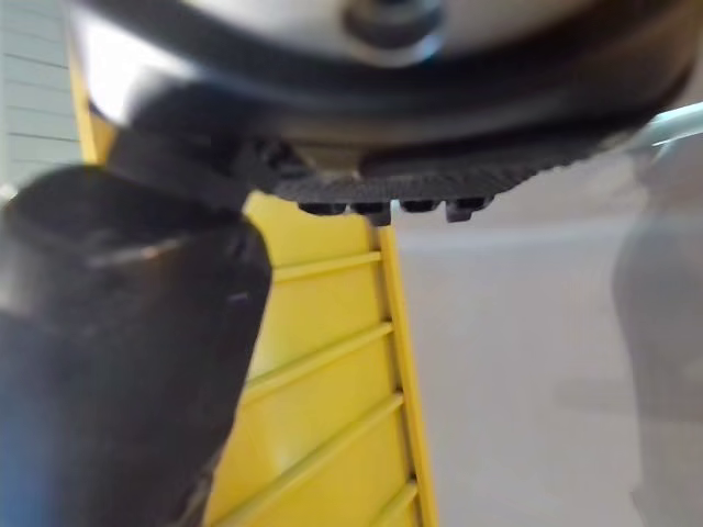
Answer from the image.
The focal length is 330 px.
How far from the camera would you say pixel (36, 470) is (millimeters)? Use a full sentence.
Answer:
The range from the camera to pixel (36, 470) is 43 mm.
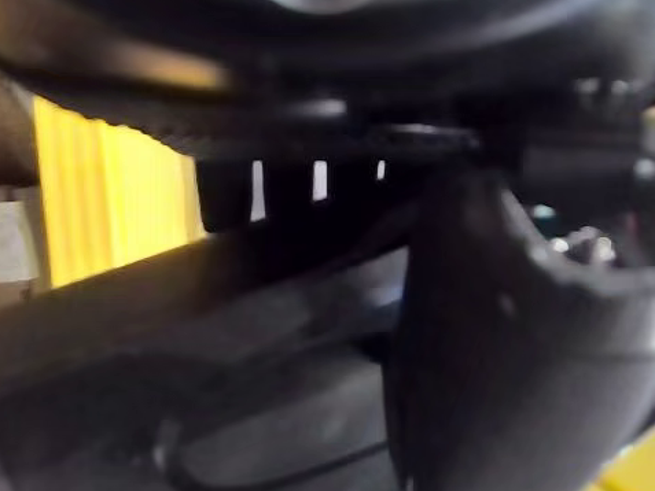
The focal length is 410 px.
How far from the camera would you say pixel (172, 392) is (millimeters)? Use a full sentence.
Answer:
The range from the camera to pixel (172, 392) is 84 mm.
